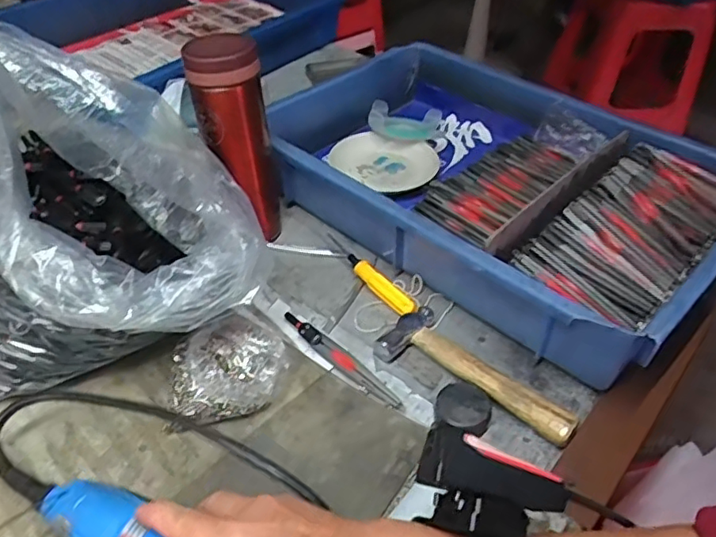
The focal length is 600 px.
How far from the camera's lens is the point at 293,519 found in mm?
305

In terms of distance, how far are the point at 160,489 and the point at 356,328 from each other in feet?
0.650

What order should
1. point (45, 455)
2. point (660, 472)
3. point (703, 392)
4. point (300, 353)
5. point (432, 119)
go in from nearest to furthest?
point (45, 455), point (300, 353), point (432, 119), point (660, 472), point (703, 392)

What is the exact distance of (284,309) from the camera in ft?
1.716

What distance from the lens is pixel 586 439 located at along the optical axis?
44.0 centimetres

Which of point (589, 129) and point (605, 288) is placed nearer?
point (605, 288)

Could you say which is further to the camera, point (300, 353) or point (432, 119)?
point (432, 119)

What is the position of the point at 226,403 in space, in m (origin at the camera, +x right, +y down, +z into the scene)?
(-0.095, 0.098, 0.433)

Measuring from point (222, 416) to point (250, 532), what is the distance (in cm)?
14.7

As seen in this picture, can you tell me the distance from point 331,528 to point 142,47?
2.683 ft

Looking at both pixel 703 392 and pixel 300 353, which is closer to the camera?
pixel 300 353

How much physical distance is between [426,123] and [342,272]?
0.897 ft

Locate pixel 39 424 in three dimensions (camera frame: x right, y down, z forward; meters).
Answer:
(-0.232, 0.114, 0.435)

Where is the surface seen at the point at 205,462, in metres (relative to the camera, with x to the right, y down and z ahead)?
(-0.106, 0.135, 0.415)

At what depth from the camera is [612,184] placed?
1.780 ft

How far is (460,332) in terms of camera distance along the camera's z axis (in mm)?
509

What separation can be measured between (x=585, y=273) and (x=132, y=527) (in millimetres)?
382

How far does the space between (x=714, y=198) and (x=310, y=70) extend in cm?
55.3

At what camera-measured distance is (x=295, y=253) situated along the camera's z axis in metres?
0.584

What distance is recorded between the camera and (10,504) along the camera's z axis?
1.288 feet

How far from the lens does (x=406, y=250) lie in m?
0.528

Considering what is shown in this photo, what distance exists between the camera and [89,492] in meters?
0.364

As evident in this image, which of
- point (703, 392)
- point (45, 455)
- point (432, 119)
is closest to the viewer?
point (45, 455)
